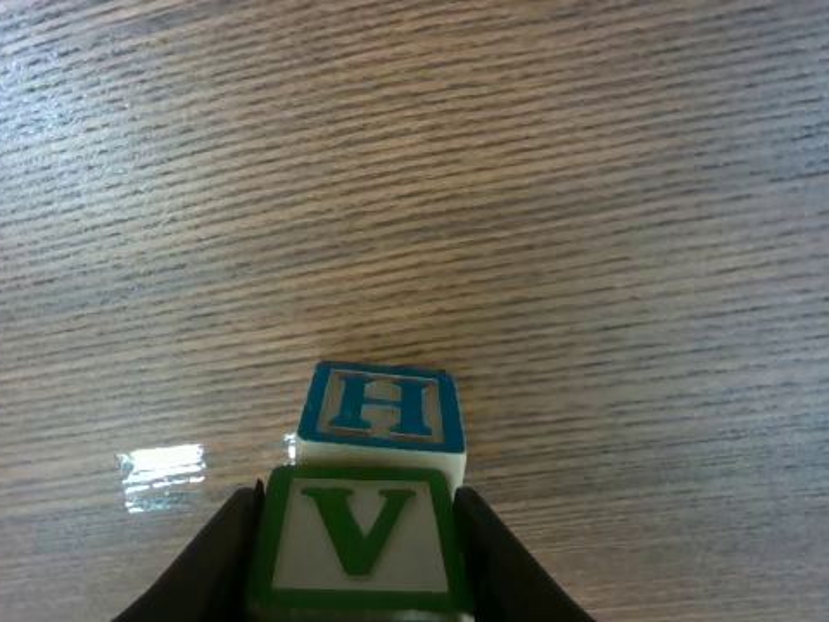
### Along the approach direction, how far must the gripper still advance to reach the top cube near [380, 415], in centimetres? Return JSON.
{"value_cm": 1.6}

